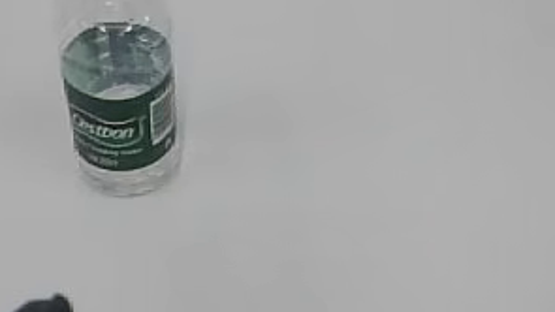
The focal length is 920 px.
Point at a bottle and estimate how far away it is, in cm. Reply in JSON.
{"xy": [111, 27], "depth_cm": 43.8}
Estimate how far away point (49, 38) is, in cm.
58.9
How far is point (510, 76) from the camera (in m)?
0.591
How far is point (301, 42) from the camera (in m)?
0.601
